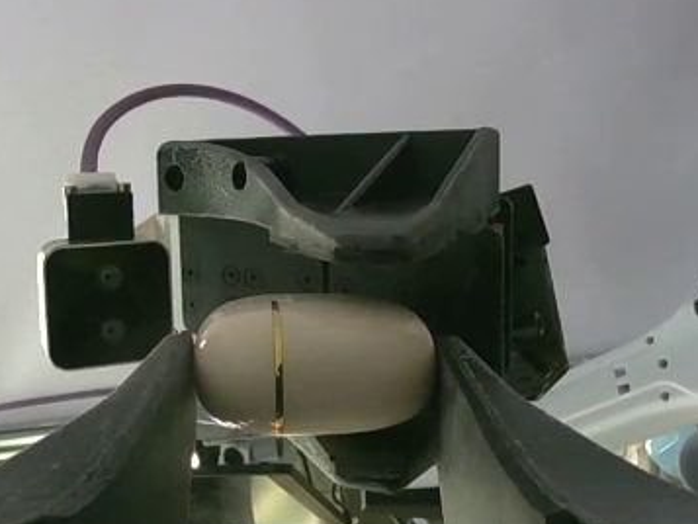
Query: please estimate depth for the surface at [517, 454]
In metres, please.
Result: 0.087 metres
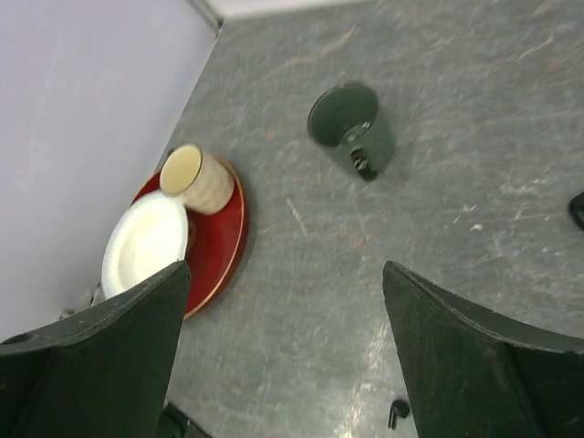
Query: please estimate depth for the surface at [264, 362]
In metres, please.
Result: 0.457 metres
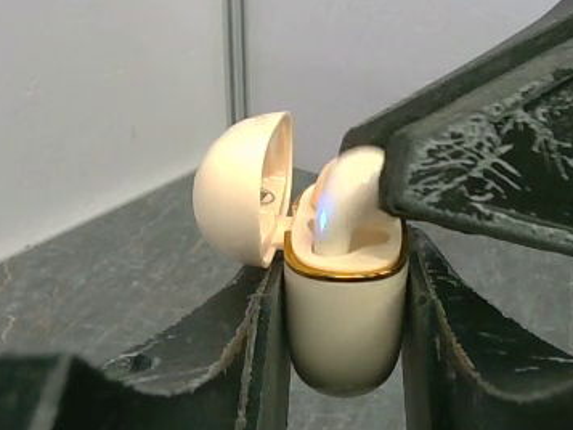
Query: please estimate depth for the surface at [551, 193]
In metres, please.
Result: 0.101 metres
